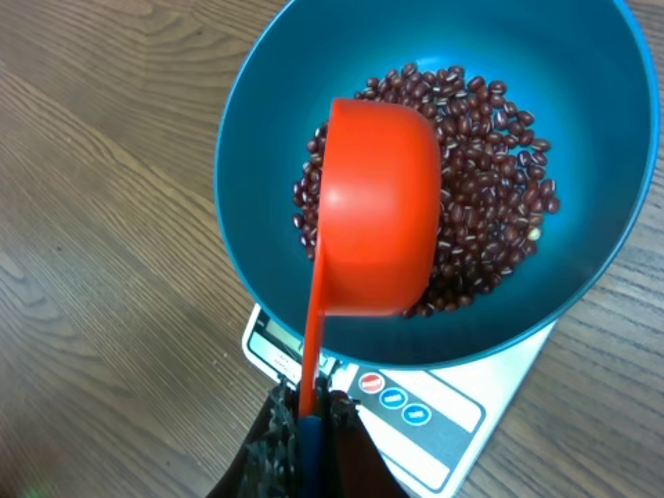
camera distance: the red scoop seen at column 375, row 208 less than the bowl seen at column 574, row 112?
Yes.
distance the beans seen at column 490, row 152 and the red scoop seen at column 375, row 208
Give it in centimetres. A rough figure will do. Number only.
12
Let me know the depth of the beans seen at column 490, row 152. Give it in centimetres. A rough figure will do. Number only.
21
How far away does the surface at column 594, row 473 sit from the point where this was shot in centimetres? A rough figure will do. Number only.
22
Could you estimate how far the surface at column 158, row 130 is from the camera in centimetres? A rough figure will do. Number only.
37
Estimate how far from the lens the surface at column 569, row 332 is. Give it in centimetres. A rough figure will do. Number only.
23
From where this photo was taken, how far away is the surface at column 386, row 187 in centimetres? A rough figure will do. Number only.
11
